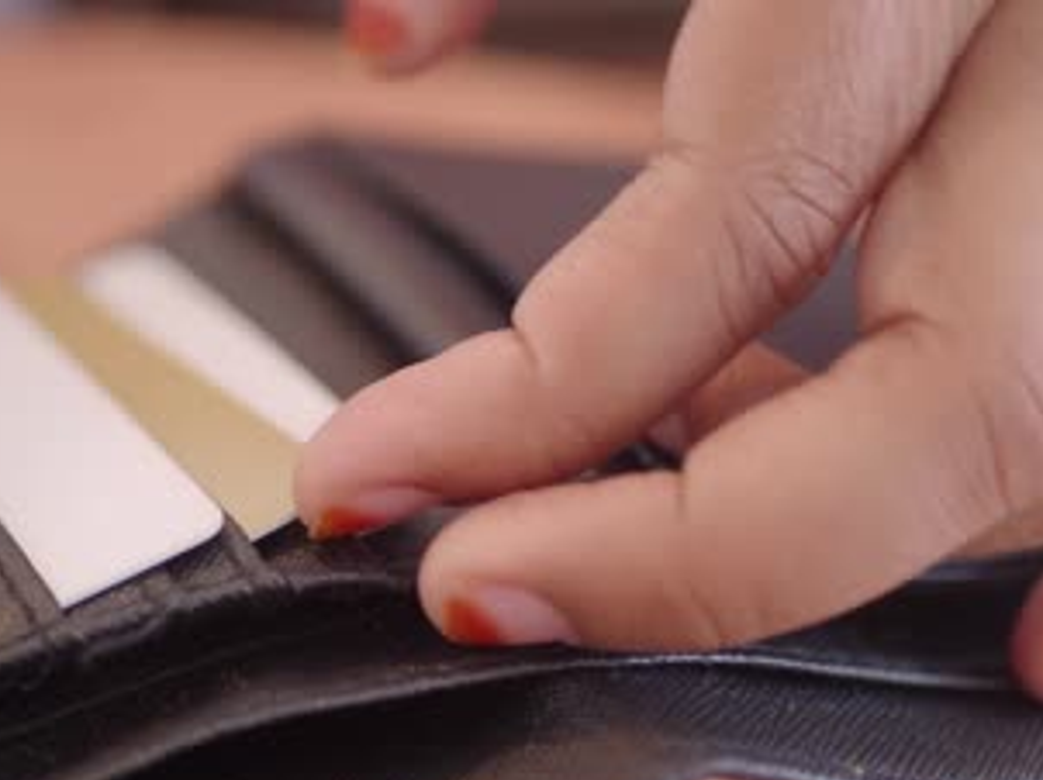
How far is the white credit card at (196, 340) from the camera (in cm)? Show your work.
Opposite edges: (98, 254), (324, 422)
Real size ≈ 3.0 cm
Apparent size = √((324 - 98)² + (422 - 254)²) = 282 px
Focal length ≈ 2640 px
Distance = focal length · real size / apparent size = 2640 · 3.0 / 282 = 28.1 cm
